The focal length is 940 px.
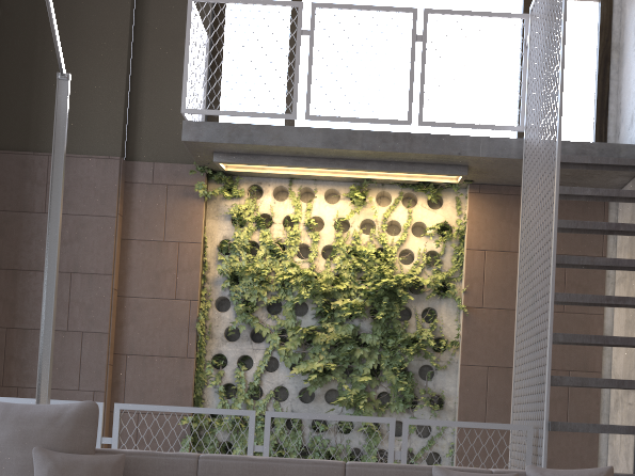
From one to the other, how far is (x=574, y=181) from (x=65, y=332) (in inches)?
178

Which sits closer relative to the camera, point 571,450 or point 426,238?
point 571,450

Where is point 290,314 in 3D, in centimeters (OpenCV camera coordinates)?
(-23, 67, 820)

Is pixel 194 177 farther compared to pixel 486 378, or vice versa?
pixel 194 177

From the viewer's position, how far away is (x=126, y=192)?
8424mm

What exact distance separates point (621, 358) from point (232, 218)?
11.8ft

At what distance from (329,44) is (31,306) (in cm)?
350

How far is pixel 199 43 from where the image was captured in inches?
323

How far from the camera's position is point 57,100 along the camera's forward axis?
5187mm

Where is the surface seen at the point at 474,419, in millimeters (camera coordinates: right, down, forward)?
(1344, 1549, 7845)

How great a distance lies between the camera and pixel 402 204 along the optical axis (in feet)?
28.3

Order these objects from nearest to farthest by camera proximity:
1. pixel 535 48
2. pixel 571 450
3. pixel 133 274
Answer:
pixel 535 48, pixel 571 450, pixel 133 274

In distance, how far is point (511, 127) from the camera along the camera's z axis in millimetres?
7475

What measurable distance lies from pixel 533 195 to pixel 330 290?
2145 millimetres

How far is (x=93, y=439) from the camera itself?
381cm

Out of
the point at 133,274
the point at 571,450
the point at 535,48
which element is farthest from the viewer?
the point at 133,274

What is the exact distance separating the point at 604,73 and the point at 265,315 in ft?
12.2

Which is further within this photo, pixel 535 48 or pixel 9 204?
pixel 9 204

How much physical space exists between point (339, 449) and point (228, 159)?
2.63 metres

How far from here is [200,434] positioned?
8114 millimetres

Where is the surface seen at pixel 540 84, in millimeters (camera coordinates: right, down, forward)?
(1583, -1070, 6799)

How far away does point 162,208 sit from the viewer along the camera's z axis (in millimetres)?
8381

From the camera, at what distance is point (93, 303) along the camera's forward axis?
812 centimetres
